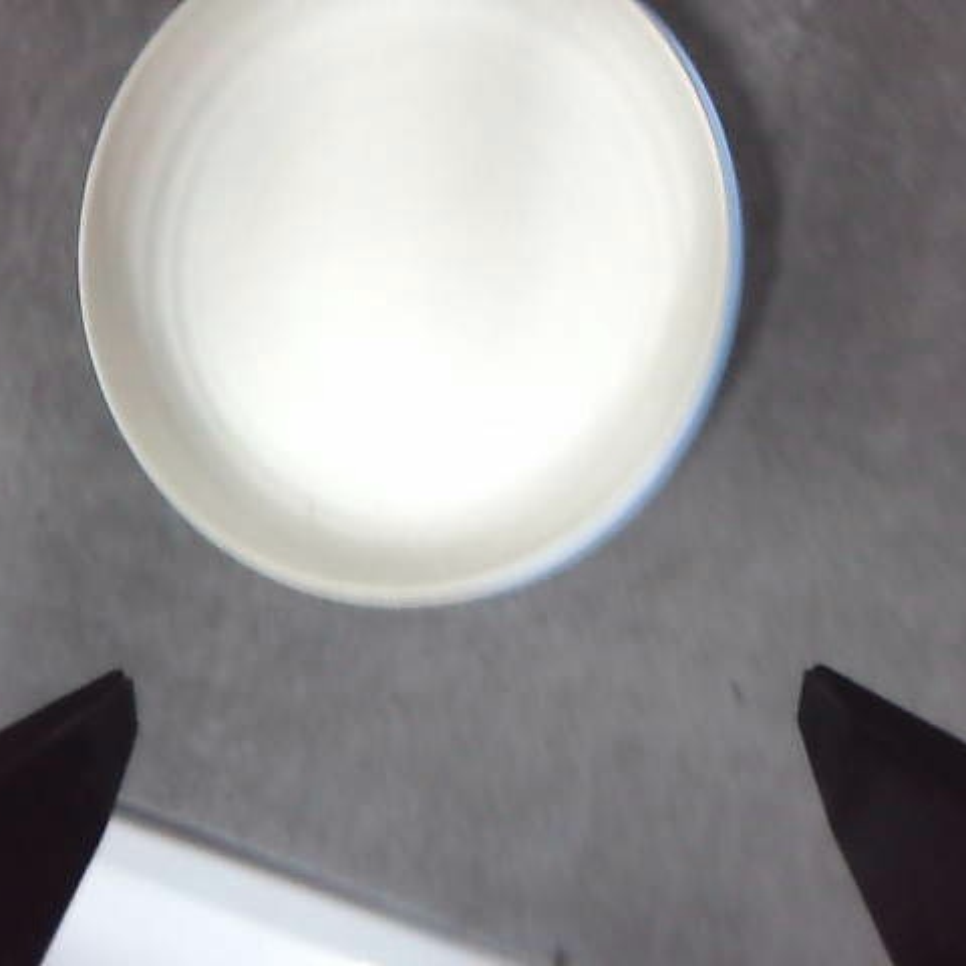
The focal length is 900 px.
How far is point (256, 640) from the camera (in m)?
0.335
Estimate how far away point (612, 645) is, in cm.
29.5
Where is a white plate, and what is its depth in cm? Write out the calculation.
Location: (413, 246)
Edges: (83, 302), (735, 302)
Size in pixels = 735 - 83 = 652 px
Physical size: about 22.0 cm
Depth = focal length * physical size / size in pixels = 900 * 22.0 / 652 = 30.4 cm
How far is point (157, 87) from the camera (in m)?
0.314
